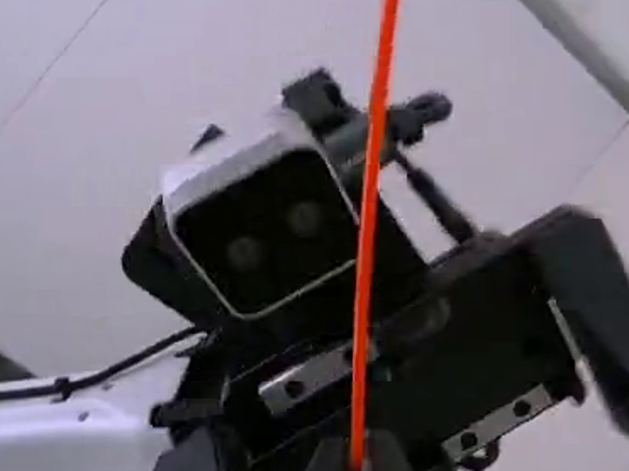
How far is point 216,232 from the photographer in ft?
0.557

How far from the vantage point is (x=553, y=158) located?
0.883 m

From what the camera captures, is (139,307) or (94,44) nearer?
(94,44)

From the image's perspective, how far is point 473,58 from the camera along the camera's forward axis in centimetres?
84.6

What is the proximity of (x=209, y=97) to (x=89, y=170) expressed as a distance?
17.0 centimetres

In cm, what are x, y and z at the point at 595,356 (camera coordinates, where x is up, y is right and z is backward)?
(-3.2, 7.5, -17.4)

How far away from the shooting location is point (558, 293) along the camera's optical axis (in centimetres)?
17.3

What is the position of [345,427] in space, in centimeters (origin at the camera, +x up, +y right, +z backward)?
(-5.9, 1.0, -20.4)

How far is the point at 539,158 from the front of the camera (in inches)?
34.70

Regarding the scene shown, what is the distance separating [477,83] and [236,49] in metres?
0.310

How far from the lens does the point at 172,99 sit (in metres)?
0.813

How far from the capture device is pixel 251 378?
8.10 inches

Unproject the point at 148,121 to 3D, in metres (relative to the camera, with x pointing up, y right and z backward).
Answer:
(0.139, -0.200, -0.815)

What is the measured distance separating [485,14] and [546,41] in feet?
0.300

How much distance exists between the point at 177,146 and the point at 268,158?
68.5cm

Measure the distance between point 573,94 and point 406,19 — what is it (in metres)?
0.251

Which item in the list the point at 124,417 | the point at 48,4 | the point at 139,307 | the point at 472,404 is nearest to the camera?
the point at 472,404

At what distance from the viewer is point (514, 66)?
85.4 cm

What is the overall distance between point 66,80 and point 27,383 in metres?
0.537

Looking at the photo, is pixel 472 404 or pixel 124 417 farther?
pixel 124 417

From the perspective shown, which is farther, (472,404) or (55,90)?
(55,90)

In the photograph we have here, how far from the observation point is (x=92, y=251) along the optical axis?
840mm

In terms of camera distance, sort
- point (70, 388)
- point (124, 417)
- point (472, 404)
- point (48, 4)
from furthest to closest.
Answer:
point (48, 4) > point (70, 388) > point (124, 417) > point (472, 404)
